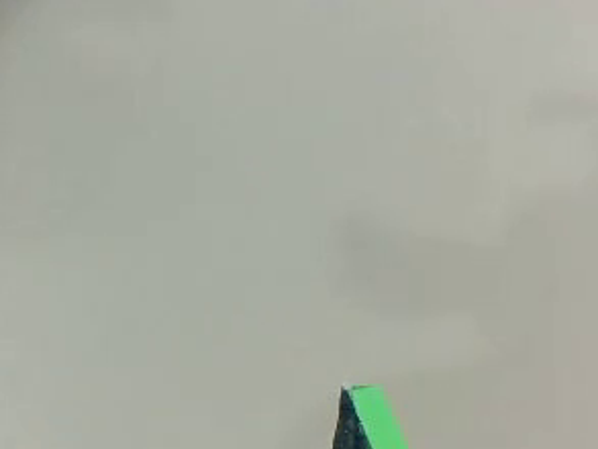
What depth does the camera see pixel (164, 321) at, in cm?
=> 39.6 centimetres
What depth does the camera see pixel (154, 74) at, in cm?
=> 40.1 centimetres
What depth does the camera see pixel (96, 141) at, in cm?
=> 39.9 centimetres
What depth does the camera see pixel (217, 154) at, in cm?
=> 40.5 centimetres
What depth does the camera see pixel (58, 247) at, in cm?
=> 39.3 centimetres
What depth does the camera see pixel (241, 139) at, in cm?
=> 40.7 centimetres
